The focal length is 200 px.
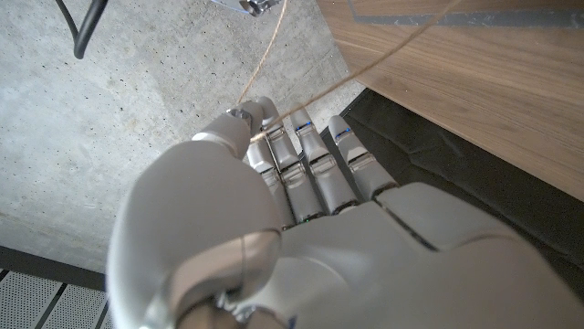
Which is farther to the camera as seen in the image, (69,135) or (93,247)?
(93,247)

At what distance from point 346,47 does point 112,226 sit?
47.73 inches

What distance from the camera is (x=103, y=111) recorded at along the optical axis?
0.70 m

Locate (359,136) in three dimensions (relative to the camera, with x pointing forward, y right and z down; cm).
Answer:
(69.8, 24.6, -10.5)

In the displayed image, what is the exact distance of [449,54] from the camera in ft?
1.12

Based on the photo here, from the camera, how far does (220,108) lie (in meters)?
0.79

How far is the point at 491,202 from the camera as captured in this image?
363mm

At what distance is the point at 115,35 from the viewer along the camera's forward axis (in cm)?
60.3

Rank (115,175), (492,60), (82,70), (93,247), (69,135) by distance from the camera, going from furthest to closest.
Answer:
(93,247) → (115,175) → (69,135) → (82,70) → (492,60)

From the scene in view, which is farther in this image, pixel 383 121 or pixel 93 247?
pixel 93 247

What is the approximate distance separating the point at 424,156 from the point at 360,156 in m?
0.48

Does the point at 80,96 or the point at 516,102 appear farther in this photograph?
the point at 80,96

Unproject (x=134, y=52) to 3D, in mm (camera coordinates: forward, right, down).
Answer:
(636, -479, -337)

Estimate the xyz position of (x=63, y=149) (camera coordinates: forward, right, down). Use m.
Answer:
(0.724, -0.798, -0.067)

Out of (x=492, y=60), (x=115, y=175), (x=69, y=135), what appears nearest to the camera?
(x=492, y=60)

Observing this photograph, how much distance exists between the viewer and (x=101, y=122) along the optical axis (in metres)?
0.71

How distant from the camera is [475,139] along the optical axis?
419mm

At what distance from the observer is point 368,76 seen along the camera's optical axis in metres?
0.69

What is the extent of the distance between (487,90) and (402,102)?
11.17 inches

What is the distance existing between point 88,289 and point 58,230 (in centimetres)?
31.1

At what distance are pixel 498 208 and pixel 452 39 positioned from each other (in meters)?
0.27

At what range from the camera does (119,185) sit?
33.36 inches

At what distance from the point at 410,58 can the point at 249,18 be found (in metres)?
0.50
